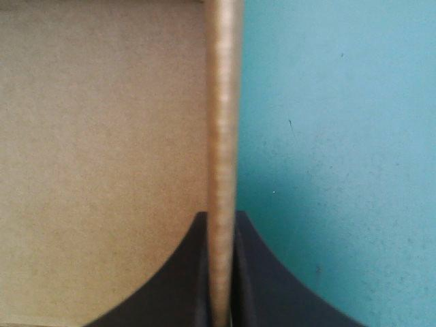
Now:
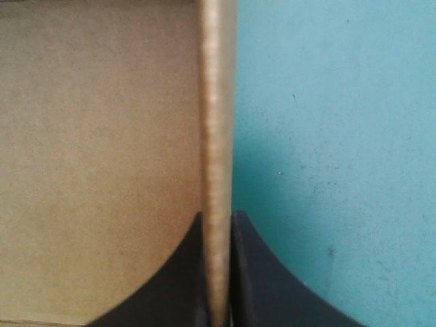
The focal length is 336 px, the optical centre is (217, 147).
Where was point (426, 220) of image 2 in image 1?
[411, 243]
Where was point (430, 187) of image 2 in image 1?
[415, 212]
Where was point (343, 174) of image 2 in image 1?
[333, 196]
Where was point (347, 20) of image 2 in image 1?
[342, 54]
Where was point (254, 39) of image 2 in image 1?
[256, 69]
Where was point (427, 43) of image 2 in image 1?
[416, 77]
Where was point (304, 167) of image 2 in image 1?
[297, 187]
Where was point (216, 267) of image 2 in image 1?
moved
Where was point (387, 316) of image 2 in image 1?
out of view
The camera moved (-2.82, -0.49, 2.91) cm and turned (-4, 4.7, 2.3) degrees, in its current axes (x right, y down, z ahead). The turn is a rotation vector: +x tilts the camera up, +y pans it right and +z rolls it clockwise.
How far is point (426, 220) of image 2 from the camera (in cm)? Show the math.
Match in image 1: (411, 243)
Lens distortion: small
Without the rotation = (411, 243) rotated by (4, -4.7, -2.3) degrees = (376, 208)
Shift in x = 376 - 426 = -50 px
Pixels from centre = 376 - 217 = 159 px
Depth = (focal length * move right - pixels from centre * move ahead) / shift = (336 * (-2.82) - 159 * 2.91) / (-50) = (-947.52 - 462.69) / (-50) = -1410.21 / (-50) = 28.2 cm
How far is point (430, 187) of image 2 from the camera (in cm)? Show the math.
Match in image 1: (415, 212)
Lens distortion: small
Without the rotation = (415, 212) rotated by (4, -4.7, -2.3) degrees = (380, 179)
Shift in x = 380 - 430 = -50 px
Pixels from centre = 380 - 217 = 163 px
Depth = (focal length * move right - pixels from centre * move ahead) / shift = (336 * (-2.82) - 163 * 2.91) / (-50) = (-947.52 - 474.33) / (-50) = -1421.85 / (-50) = 28.4 cm
